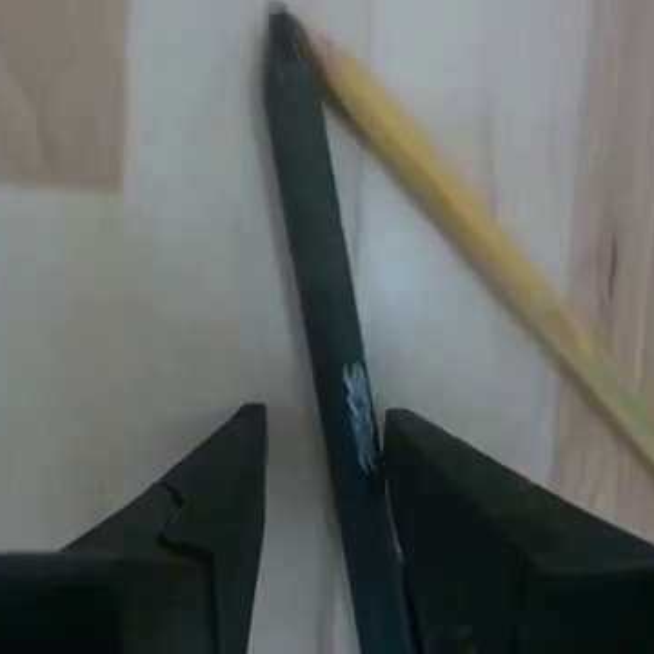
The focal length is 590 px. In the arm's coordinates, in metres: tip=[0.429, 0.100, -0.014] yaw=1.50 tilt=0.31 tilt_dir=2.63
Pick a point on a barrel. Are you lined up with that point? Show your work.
Barrel: at (313, 237)
Going straight down, the gripper lands at: (327, 432)
Offset right in the image ≈ -0.004 m
Offset up in the image ≈ 0.035 m
Image right, in the arm's axes = (cos(yaw), sin(yaw)) = (cos(1.50), sin(1.50)) = (0.071, 0.997)
Image up, in the arm's axes = (-sin(yaw), cos(yaw)) = (-0.997, 0.071)
Move = offset right × image right + offset up × image up = -0.004 × (0.071, 0.997) + 0.035 × (-0.997, 0.071) = (-0.035, -0.002) m
Goal = tip + move = (0.429, 0.100) + (-0.035, -0.002) = (0.394, 0.098) m
Length of the move = √((-0.035)² + (-0.002)²) = 0.035 m
Lined up (within 0.02 m)? 0.035 ≥ 0.02, so no
